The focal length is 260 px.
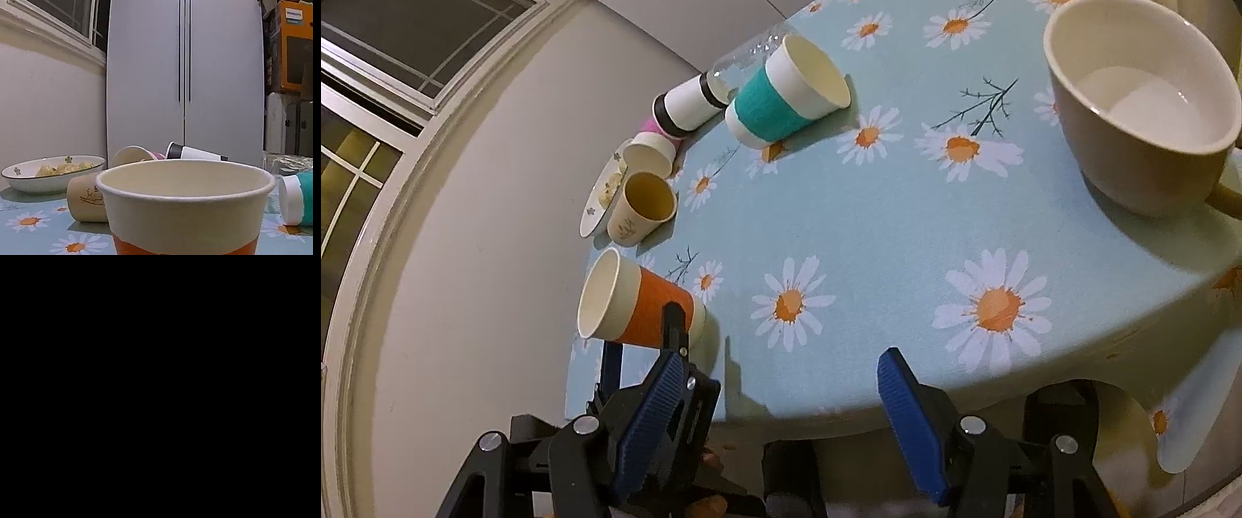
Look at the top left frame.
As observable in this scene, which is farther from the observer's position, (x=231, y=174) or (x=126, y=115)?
(x=126, y=115)

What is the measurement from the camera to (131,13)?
5.384 feet

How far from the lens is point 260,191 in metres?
0.08

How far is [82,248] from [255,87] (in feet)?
5.05

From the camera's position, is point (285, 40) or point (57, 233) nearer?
point (57, 233)

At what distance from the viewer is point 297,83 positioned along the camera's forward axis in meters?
1.24

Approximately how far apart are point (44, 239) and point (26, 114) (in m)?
0.79

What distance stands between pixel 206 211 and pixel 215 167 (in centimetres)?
6.1

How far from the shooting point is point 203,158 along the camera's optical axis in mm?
381

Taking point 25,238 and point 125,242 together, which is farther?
point 25,238

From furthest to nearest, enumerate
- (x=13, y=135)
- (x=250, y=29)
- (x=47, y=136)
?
1. (x=250, y=29)
2. (x=47, y=136)
3. (x=13, y=135)

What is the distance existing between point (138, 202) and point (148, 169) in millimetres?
52

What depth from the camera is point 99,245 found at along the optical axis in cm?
21.9

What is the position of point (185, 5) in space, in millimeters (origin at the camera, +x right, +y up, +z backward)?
(162, 811, -1588)

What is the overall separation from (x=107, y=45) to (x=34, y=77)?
2.641 feet

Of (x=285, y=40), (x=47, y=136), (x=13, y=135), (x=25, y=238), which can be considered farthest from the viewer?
(x=285, y=40)

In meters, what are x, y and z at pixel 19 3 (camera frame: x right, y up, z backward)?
(-0.499, 0.477, -0.785)

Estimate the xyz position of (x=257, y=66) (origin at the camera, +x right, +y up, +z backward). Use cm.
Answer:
(61.7, 40.9, -153.7)

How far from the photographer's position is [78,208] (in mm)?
260

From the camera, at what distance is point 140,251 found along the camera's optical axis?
0.277 feet

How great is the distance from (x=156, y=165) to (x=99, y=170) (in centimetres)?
31.5

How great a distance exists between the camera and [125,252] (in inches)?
3.57

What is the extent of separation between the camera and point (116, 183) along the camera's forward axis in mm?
117
